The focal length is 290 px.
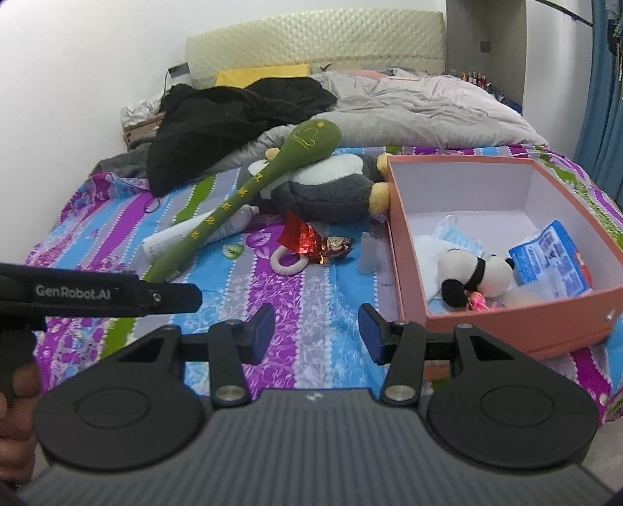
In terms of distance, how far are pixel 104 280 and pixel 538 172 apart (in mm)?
617

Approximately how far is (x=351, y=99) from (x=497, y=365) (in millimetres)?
1039

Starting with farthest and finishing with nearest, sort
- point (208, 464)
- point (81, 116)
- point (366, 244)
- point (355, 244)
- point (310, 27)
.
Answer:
1. point (310, 27)
2. point (81, 116)
3. point (355, 244)
4. point (366, 244)
5. point (208, 464)

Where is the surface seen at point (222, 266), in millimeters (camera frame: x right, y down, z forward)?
(-157, 39, 470)

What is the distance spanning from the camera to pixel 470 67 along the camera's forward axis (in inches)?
63.10

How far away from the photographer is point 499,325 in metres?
0.21

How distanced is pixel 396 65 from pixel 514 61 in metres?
0.86

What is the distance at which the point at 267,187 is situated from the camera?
0.51 metres

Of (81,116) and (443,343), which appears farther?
(81,116)

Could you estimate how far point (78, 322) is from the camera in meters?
0.37

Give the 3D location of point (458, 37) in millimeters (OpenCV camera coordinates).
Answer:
(1013, -1457, 1486)

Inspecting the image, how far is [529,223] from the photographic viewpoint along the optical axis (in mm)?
455

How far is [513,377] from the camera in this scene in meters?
0.06

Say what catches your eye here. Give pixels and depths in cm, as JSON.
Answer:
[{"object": "face mask", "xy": [453, 234], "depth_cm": 42.6}, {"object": "blue packet", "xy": [549, 263], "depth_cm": 31.0}, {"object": "pink box", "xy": [517, 325], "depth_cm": 20.9}, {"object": "panda plush", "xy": [475, 274], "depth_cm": 32.7}]

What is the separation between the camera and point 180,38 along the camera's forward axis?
158.0 centimetres

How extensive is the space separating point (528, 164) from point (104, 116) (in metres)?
2.13

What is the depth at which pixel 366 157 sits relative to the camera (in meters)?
0.53

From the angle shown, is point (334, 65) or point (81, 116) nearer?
point (81, 116)
